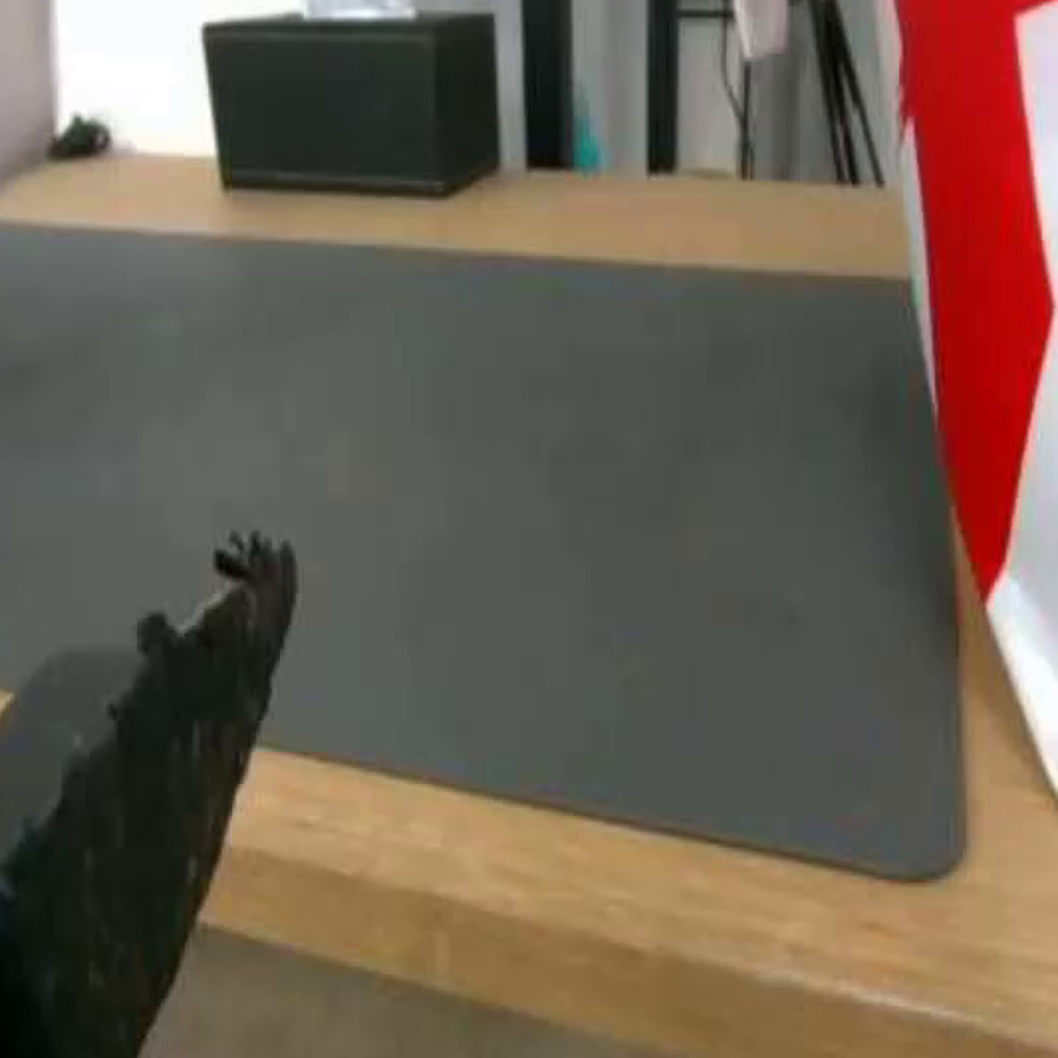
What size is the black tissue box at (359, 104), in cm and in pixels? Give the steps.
Physical size ≈ 22.7 cm
Endpoints: (213, 106), (495, 103)
Apparent size = √((495 − 213)² + (106 − 103)²) = 282 px
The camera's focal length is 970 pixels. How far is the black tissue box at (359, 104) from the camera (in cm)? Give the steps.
Depth = focal length × physical size / apparent size = 970 × 22.7 / 282 = 78.1 cm
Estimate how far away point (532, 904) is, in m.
0.24
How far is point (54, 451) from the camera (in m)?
0.41
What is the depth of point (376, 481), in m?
0.39
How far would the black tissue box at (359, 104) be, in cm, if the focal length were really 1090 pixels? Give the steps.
Depth = focal length × physical size / apparent size = 1090 × 22.7 / 282 = 87.7 cm
